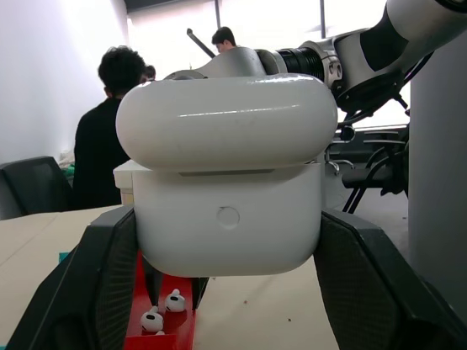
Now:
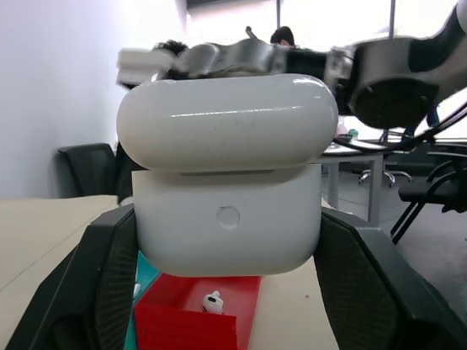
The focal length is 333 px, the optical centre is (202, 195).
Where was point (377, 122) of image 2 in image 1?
moved
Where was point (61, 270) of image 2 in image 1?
on the gripper
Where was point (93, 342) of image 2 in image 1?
on the gripper
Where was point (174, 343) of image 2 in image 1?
out of view
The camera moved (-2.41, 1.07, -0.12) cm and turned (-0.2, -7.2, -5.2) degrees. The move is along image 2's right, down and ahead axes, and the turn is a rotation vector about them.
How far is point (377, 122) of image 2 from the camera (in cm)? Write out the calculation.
Match in image 1: it moved, so can't triangulate
Depth ≈ 31.1 cm
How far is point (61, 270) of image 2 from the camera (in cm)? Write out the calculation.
Match in image 1: it moves with the camera, so can't triangulate
Depth ≈ 6.8 cm
